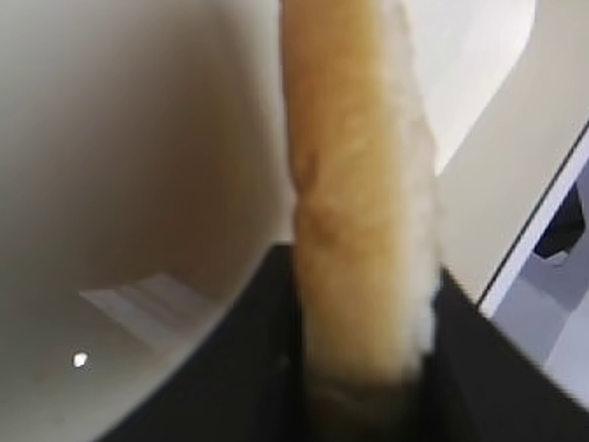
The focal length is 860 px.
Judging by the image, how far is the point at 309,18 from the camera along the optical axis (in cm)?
8.8

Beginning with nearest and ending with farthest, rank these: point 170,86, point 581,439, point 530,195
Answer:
1. point 581,439
2. point 170,86
3. point 530,195

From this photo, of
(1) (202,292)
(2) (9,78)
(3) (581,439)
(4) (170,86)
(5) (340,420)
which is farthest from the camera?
(1) (202,292)

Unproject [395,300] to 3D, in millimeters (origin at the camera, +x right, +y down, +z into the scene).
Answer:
(10, 8, 88)

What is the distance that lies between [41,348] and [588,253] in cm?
37.0

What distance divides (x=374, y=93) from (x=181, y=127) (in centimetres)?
7.5

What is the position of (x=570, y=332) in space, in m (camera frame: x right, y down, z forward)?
(0.154, 0.062, 0.485)

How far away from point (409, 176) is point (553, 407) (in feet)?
0.083

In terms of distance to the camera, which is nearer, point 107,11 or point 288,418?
point 288,418

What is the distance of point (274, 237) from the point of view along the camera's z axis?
182 mm

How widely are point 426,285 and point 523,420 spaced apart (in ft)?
0.066

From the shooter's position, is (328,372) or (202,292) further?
(202,292)

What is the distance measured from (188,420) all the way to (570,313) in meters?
0.434

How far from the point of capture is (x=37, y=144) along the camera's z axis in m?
0.136

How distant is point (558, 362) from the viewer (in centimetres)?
48.8

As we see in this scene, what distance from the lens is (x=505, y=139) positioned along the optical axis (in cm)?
22.2

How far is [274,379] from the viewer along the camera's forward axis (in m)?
0.085

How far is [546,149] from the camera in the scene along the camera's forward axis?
218 mm

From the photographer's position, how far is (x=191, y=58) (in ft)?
0.496

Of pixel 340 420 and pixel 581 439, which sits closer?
pixel 581 439

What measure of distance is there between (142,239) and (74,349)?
22mm

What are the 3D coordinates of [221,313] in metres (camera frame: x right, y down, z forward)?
(-0.015, 0.018, 0.178)

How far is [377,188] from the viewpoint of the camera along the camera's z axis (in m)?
0.085
